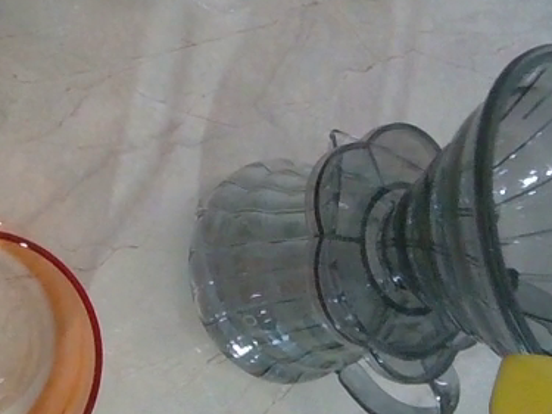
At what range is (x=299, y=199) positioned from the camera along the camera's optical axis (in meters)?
0.245

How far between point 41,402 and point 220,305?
85 millimetres

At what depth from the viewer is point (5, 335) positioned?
0.761 ft

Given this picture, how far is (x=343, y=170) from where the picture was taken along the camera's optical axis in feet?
0.715

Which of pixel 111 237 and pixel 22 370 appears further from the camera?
pixel 111 237

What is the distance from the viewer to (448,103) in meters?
0.414

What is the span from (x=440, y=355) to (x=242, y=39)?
195 mm

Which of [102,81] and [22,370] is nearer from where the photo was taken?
[22,370]

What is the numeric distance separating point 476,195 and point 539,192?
0.081 meters

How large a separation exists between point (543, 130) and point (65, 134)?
0.194 m

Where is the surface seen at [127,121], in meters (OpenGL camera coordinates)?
(-0.073, 0.042, -0.277)

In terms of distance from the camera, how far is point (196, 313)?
28.3cm

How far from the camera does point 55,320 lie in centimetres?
24.4

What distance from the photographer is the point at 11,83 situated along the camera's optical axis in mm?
247

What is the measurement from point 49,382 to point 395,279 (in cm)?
14.8

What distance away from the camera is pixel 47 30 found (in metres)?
0.260

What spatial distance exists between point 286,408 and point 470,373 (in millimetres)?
138

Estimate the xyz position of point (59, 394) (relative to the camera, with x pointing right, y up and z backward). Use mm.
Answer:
(-90, -78, -235)

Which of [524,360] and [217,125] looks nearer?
[524,360]

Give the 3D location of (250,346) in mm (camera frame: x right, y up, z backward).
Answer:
(-12, -61, -259)

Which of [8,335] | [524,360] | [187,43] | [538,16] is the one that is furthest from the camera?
[538,16]

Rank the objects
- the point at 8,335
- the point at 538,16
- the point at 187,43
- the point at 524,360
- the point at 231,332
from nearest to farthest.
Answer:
the point at 524,360
the point at 8,335
the point at 231,332
the point at 187,43
the point at 538,16

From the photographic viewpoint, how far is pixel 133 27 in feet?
0.938
